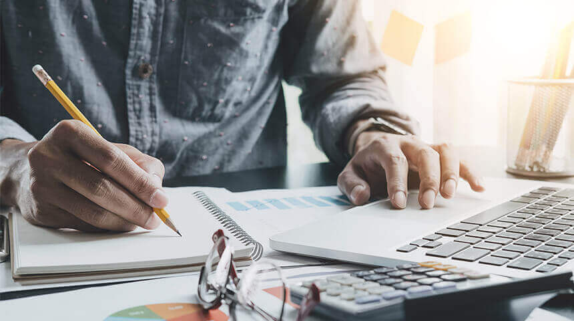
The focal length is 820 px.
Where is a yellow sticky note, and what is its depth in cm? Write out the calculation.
Pixel: (401, 37)
Opposite edges: (401, 13), (401, 61)
Size in pixels = 61 - 13 = 48 px
Actual size: about 8.1 cm
Depth = focal length * actual size / size in pixels = 820 * 8.1 / 48 = 138.4 cm
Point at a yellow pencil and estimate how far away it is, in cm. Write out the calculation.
Pixel: (85, 121)
Opposite edges: (35, 66), (180, 235)
Size in pixels = sqrt((180 - 35)^2 + (235 - 66)^2) = 223 px
Actual size: about 17.0 cm
Depth = focal length * actual size / size in pixels = 820 * 17.0 / 223 = 62.5 cm
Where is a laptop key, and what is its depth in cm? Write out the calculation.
Pixel: (493, 213)
Opposite edges: (462, 222), (522, 203)
Size in pixels = sqrt((522 - 462)^2 + (222 - 203)^2) = 63 px
Actual size: about 4.8 cm
Depth = focal length * actual size / size in pixels = 820 * 4.8 / 63 = 62.5 cm
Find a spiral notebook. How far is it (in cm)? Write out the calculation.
Pixel: (130, 245)
Opposite edges: (12, 261), (242, 229)
Size in pixels = sqrt((242 - 12)^2 + (261 - 229)^2) = 232 px
Actual size: about 15.7 cm
Depth = focal length * actual size / size in pixels = 820 * 15.7 / 232 = 55.5 cm
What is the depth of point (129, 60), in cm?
85.8
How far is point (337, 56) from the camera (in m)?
0.989
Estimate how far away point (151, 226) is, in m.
0.584
